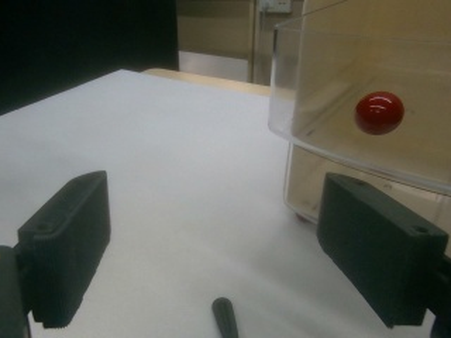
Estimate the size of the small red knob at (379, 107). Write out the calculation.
True size ≈ 1.7 cm
Edges: (379, 92), (379, 134)
Size in the image = 134 - 92 = 42 px
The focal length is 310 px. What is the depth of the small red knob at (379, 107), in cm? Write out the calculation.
Depth = focal length * true size / size in the image = 310 * 1.7 / 42 = 12.5 cm
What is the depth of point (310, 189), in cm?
22.4
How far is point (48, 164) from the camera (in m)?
0.382
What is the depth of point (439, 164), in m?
0.122
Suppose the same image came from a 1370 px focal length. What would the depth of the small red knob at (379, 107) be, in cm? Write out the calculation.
Depth = focal length * true size / size in the image = 1370 * 1.7 / 42 = 55.5 cm
